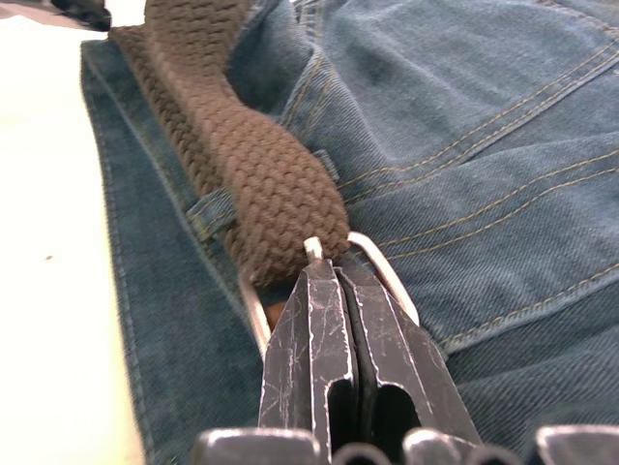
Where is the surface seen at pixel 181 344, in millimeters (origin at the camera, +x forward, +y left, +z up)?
(114, 39, -34)

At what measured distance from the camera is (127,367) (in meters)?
0.112

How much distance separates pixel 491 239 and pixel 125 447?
0.125 m

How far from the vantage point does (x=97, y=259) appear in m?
0.143

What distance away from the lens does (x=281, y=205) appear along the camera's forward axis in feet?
0.339

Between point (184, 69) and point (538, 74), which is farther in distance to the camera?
point (538, 74)

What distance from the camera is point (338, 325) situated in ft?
0.219

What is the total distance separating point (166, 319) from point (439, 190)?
0.323 ft

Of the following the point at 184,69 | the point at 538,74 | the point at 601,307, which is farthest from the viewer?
the point at 538,74

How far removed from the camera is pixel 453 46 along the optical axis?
0.181m

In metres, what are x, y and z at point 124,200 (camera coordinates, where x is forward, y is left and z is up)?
(0.144, 0.071, 0.012)

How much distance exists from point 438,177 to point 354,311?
77mm

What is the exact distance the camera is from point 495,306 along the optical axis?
106 mm

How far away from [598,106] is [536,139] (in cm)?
3.5

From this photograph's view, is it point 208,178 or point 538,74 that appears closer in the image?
point 208,178

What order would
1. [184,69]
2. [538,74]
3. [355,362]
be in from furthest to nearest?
1. [538,74]
2. [184,69]
3. [355,362]

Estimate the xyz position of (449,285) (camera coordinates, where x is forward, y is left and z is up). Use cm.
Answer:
(11.0, -4.0, -1.6)

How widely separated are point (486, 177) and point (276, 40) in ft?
0.315

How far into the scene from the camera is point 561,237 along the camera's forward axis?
117mm

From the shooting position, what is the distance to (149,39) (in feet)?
0.445

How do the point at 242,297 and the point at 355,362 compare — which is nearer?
the point at 355,362

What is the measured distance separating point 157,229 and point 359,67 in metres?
0.114

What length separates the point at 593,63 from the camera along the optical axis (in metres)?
0.169
